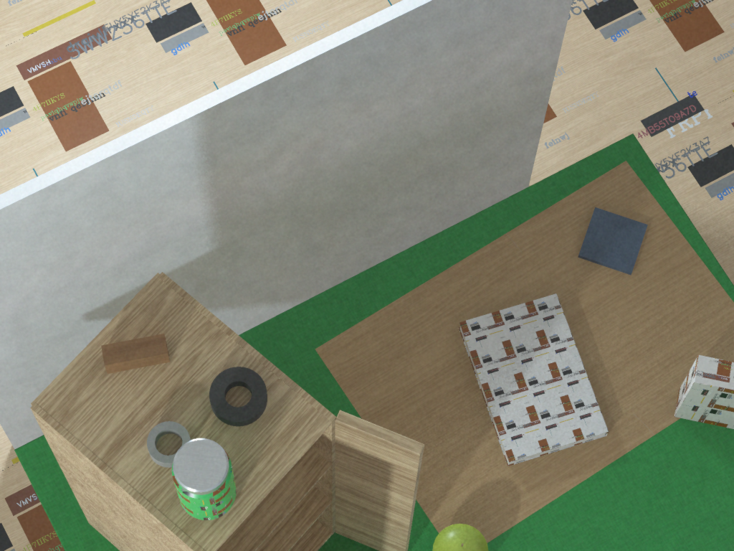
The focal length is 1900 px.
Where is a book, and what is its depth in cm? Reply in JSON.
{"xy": [532, 379], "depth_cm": 284.0}
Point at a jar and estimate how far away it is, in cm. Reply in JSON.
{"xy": [203, 479], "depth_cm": 208.6}
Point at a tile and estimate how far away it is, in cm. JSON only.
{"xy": [613, 241], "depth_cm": 293.9}
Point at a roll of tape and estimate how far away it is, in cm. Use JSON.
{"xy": [159, 433], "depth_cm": 221.7}
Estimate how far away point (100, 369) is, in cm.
226.1
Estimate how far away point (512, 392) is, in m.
2.832
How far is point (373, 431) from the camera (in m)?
2.239
